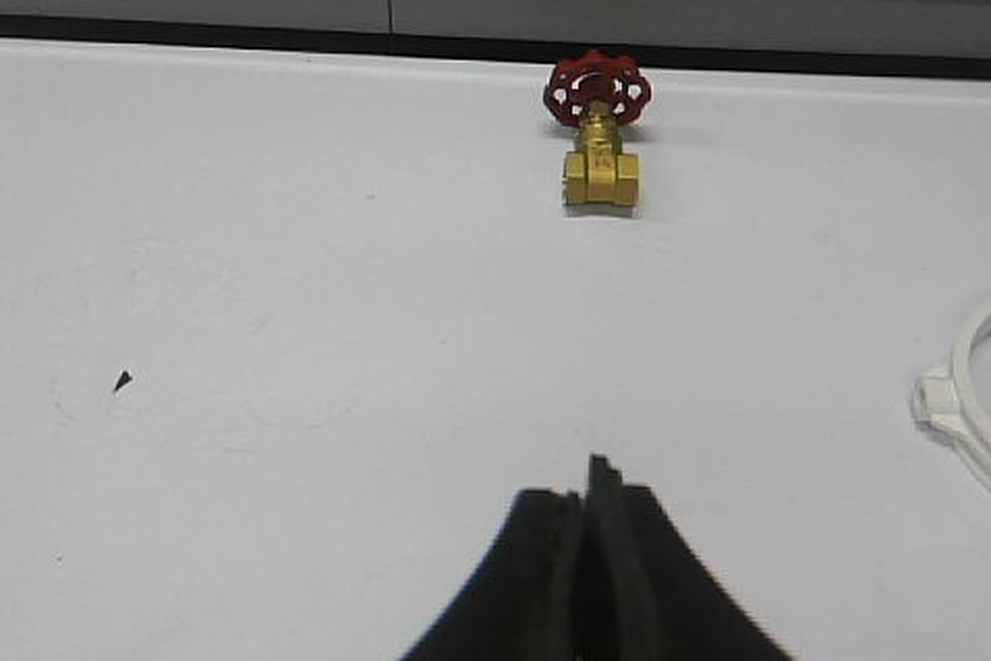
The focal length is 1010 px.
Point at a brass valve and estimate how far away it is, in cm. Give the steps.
Position in the image: (600, 92)
Edge pixels: (583, 204), (602, 54)
Size in the image = √((602 - 583)² + (204 - 54)²) = 151 px
Physical size ≈ 7.2 cm
Depth = focal length · physical size / size in the image = 1010 · 7.2 / 151 = 48.2 cm
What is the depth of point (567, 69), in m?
0.486
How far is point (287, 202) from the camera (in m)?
0.465
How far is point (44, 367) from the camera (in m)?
0.390
